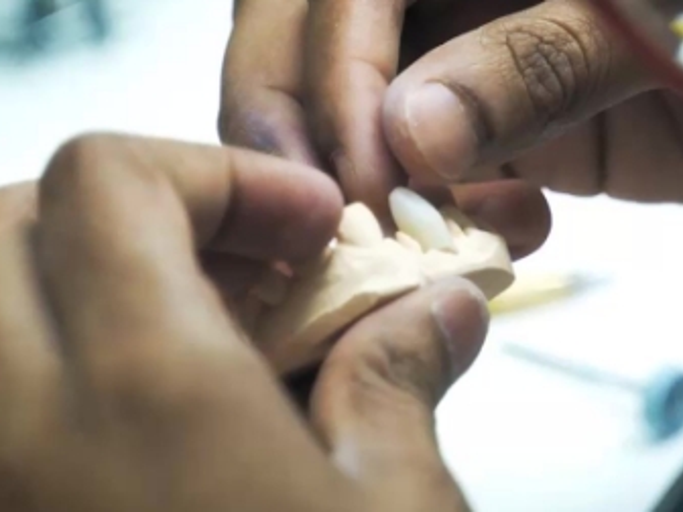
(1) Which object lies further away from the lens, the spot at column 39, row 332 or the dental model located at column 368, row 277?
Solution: the dental model located at column 368, row 277
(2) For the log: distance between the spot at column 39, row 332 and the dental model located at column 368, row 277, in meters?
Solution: 0.061m
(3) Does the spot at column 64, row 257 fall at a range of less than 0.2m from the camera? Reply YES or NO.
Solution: NO
